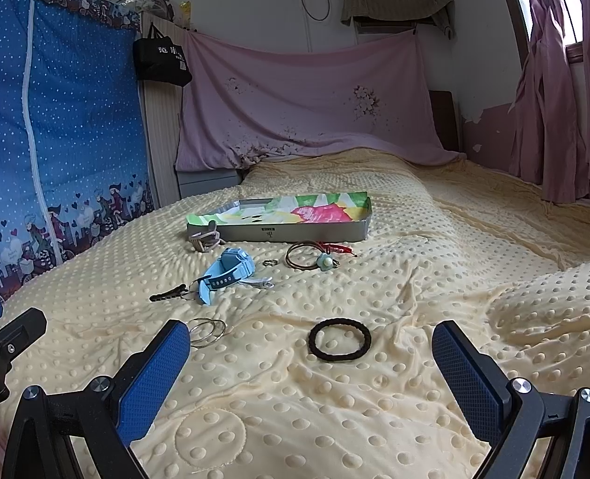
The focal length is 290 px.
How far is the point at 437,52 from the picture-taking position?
156.2 centimetres

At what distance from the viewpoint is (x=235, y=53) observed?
1764mm

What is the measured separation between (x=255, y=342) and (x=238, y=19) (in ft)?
7.741

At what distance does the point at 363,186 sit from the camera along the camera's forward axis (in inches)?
36.25

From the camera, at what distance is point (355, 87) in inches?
68.77

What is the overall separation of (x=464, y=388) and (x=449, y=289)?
0.898 feet

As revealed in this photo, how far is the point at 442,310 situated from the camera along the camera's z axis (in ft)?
0.895

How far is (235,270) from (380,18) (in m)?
1.998

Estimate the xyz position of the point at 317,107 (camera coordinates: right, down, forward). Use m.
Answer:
(0.144, -0.897, 1.802)

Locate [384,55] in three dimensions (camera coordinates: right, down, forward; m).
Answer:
(0.616, -1.305, 1.656)

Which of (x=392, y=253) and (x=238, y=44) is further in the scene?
(x=238, y=44)

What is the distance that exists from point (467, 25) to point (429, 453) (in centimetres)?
205.0

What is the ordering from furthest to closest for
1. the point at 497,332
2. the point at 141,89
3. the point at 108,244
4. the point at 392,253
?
the point at 141,89, the point at 108,244, the point at 392,253, the point at 497,332

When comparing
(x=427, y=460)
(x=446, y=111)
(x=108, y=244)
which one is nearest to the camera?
(x=427, y=460)

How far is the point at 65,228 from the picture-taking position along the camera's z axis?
83.0 centimetres

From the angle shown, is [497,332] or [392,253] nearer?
[497,332]

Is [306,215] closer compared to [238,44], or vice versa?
[306,215]

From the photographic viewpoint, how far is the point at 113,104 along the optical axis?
1058mm

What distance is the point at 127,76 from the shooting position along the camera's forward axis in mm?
1134

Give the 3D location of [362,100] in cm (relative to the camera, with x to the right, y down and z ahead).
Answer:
(44.7, -94.5, 175.4)

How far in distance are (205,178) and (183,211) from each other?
38.98 inches

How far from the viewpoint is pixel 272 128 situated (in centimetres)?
170.9

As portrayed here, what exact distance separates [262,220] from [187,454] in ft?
1.782
